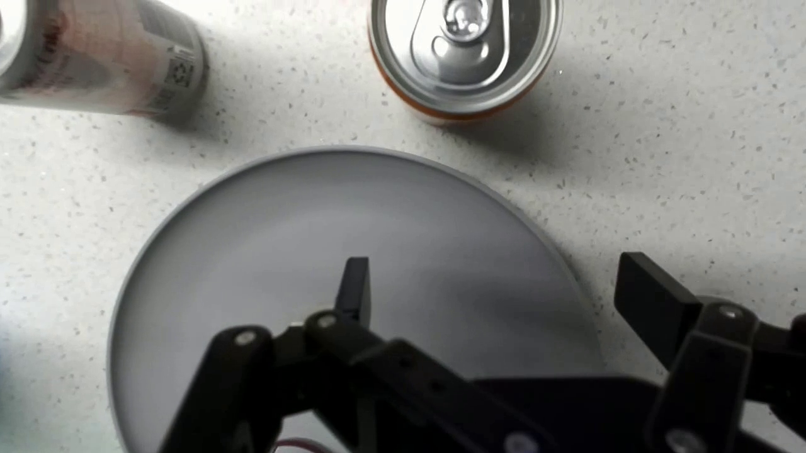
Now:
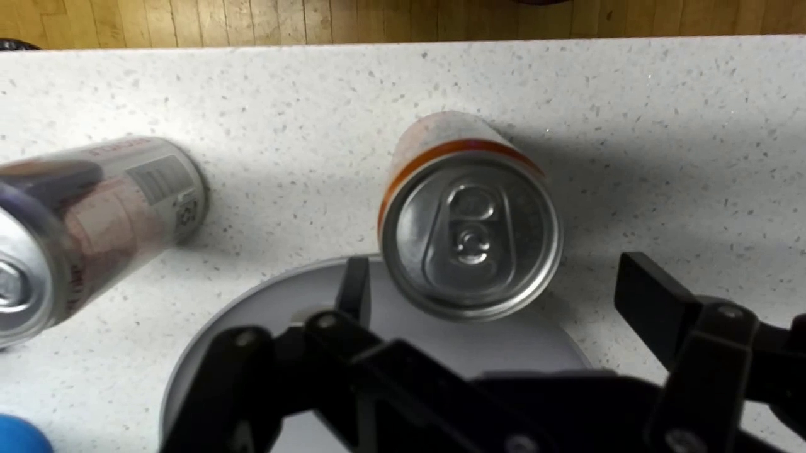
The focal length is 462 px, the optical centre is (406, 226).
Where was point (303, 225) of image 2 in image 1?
[297, 116]
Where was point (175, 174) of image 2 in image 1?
[176, 27]
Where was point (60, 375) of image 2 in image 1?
[19, 261]
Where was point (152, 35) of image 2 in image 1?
hidden
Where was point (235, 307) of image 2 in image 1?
[209, 194]
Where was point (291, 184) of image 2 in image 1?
[292, 71]
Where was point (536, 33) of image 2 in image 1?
hidden
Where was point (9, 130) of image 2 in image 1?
out of view
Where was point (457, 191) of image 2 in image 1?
out of view
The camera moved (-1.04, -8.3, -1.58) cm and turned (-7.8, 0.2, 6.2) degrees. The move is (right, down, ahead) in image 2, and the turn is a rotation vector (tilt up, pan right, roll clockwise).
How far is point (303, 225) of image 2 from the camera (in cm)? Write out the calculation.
In image 1: (297, 116)
Lens distortion: small
With the camera's turn undone = (297, 116) rotated by (7.8, -0.2, -6.2) degrees = (276, 60)
Disparity in y = 60 - 225 = -165 px
Pixels from centre = 60 - 226 = -166 px
Depth = (focal length · move down - pixels from centre · move ahead) / disparity = (462 · (-8.3) - (-166) · (-1.58)) / (-165) = (-3834.6 - 262.28) / (-165) = -4096.88 / (-165) = 24.8 cm
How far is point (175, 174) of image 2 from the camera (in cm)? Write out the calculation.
In image 1: (176, 27)
Lens distortion: small
With the camera's turn undone = (176, 27) rotated by (7.8, -0.2, -6.2) degrees = (133, -24)
Disparity in y = -24 - 174 = -198 px
Pixels from centre = -24 - 226 = -250 px
Depth = (focal length · move down - pixels from centre · move ahead) / disparity = (462 · (-8.3) - (-250) · (-1.58)) / (-198) = (-3834.6 - 395) / (-198) = -4229.6 / (-198) = 21.4 cm
